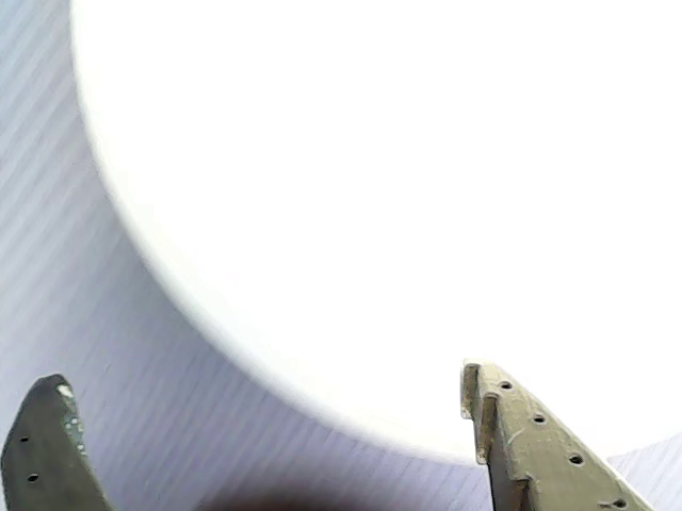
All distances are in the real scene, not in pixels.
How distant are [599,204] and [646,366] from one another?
59 mm

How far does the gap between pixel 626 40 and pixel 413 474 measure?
0.541ft

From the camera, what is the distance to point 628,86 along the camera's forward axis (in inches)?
6.21

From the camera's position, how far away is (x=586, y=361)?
0.594ft

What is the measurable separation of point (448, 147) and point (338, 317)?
0.065m

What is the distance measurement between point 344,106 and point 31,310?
0.140 meters

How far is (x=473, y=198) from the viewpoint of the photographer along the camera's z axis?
17.7 cm

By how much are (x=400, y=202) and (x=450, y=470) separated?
9.7 centimetres

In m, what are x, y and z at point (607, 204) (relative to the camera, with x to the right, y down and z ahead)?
(0.069, -0.015, 0.168)

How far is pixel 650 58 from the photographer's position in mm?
153

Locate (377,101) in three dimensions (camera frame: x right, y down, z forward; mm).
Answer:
(-2, -46, 175)

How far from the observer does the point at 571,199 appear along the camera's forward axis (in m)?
0.171

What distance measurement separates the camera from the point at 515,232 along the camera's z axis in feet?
0.581

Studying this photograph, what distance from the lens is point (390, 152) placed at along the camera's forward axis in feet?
0.586

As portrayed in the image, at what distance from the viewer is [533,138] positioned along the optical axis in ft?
0.552

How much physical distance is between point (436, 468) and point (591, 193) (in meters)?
0.110

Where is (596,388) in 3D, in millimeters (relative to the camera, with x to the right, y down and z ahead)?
(72, 46, 182)

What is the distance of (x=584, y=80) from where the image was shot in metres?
0.160
